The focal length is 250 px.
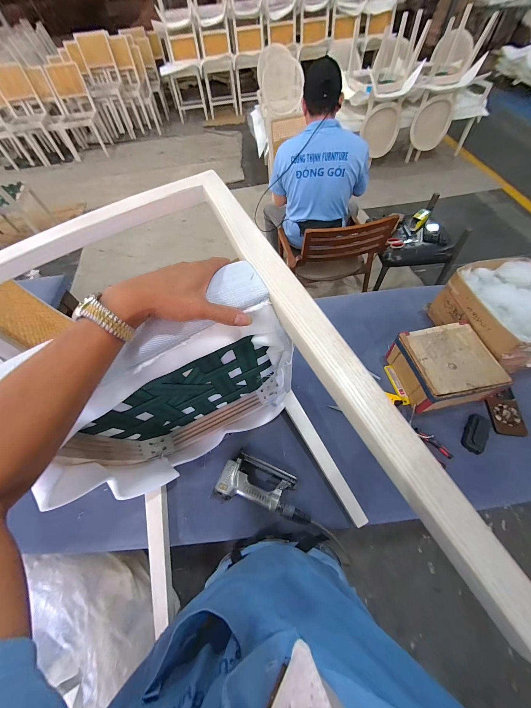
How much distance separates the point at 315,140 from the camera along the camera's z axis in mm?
1177

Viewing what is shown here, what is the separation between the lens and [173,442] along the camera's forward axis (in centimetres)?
71.5

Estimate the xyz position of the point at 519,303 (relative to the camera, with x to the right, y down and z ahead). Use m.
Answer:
(0.740, -0.148, 0.719)

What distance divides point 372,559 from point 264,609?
1214 millimetres

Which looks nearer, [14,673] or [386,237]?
[14,673]

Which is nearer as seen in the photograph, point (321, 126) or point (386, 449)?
point (386, 449)

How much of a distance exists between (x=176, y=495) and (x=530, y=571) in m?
1.57

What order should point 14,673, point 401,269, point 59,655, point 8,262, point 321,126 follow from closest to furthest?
point 14,673 → point 8,262 → point 59,655 → point 321,126 → point 401,269

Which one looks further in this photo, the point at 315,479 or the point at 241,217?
the point at 315,479

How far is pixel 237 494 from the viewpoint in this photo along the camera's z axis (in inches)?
25.58

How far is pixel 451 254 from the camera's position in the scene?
157.9 cm

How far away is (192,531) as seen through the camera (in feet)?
2.09

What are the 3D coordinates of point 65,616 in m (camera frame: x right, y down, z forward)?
(-0.611, 0.800, 0.752)

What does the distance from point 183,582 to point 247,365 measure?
1.26 m

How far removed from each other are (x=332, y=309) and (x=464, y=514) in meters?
0.78

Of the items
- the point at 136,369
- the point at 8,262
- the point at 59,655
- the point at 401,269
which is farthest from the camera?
the point at 401,269

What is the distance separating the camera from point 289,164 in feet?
4.20

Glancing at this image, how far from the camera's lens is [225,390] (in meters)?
0.66

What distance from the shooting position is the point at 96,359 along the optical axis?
0.805 feet

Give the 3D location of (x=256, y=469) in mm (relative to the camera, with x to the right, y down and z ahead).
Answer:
(-24, 326, 697)

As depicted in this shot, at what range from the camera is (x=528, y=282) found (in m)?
0.75

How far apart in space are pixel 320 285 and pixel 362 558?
69.18 inches

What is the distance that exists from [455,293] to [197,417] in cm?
88.7
